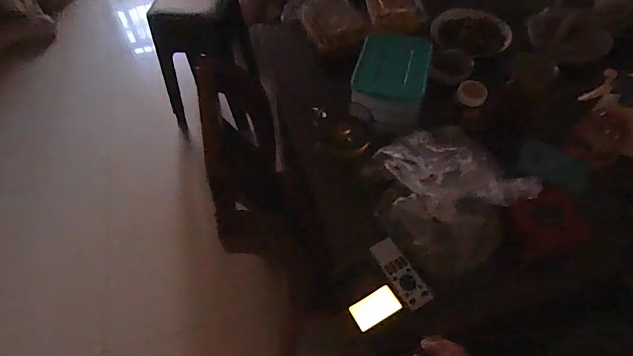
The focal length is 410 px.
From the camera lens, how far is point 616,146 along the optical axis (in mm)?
761

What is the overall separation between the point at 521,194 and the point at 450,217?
0.111 meters

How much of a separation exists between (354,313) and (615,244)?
520mm

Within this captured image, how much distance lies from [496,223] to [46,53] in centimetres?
264.3

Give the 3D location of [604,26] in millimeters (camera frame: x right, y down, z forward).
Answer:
(682, -359, 977)

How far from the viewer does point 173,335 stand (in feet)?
5.061

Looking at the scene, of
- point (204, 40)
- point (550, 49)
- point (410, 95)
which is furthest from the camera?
point (204, 40)

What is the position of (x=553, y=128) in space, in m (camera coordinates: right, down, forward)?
(0.483, -0.101, 0.841)

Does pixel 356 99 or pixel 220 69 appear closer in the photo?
pixel 356 99

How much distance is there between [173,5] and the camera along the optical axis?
1.597 meters

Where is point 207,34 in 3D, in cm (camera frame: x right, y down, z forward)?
(-43.8, -57.6, 165.4)

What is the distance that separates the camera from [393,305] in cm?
63.6

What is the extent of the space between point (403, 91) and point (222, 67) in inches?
43.70

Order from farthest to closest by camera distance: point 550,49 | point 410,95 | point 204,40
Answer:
point 204,40
point 550,49
point 410,95

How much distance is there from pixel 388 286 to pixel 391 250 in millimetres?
61

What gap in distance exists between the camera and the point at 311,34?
0.965 m

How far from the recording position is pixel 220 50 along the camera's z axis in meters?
1.686

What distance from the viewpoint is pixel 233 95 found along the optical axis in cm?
174.3

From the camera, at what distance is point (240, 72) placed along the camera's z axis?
173.5 cm

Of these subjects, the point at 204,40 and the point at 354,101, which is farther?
the point at 204,40

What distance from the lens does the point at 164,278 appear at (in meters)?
1.653

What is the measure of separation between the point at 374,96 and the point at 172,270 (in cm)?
122.0

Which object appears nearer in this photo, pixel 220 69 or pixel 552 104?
pixel 552 104
